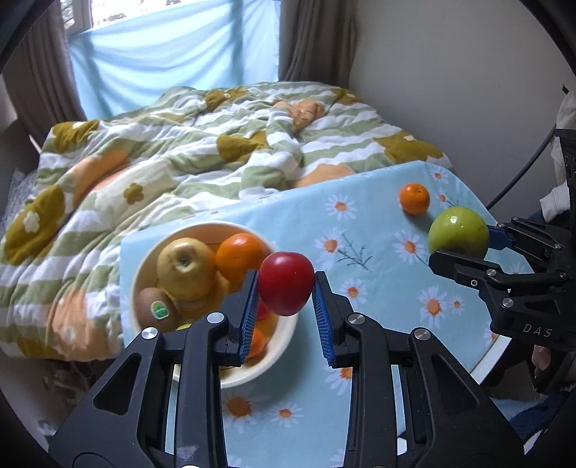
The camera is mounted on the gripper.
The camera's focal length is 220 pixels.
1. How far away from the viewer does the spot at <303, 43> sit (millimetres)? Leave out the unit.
1000
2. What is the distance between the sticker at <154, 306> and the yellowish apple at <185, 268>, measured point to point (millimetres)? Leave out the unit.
59
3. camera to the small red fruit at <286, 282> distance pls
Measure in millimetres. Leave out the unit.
103
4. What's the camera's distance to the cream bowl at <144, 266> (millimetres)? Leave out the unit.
230
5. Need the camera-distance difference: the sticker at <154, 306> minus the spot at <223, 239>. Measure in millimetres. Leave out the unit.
-81
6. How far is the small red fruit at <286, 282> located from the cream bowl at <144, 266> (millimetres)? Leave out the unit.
218
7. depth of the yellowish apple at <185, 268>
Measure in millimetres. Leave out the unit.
207
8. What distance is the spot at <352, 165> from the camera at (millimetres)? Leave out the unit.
636
